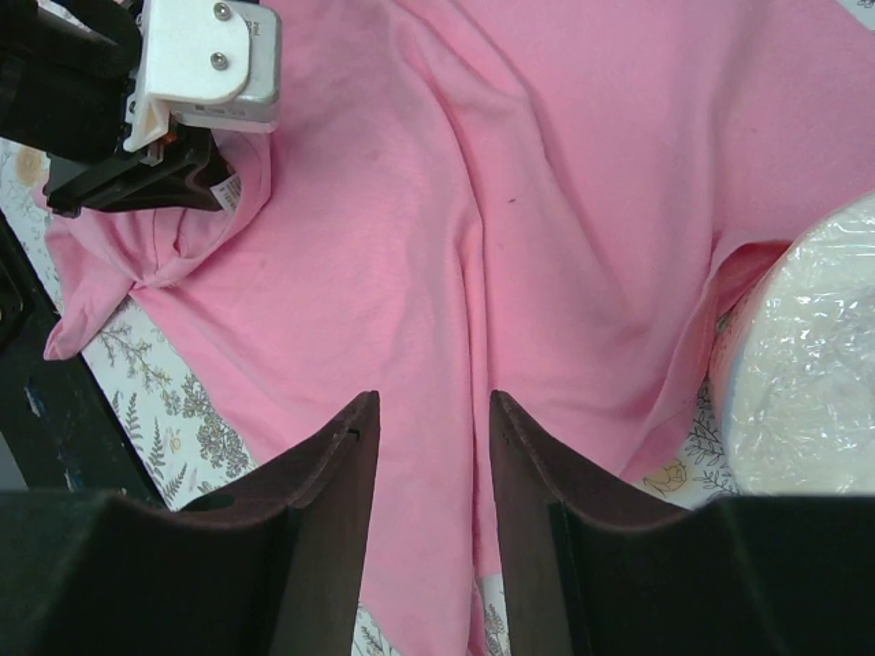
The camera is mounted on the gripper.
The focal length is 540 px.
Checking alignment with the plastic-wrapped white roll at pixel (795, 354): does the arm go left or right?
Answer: right
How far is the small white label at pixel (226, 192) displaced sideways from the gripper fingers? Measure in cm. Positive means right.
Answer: -12.6
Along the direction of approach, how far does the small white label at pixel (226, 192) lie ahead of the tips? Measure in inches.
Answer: 7.4
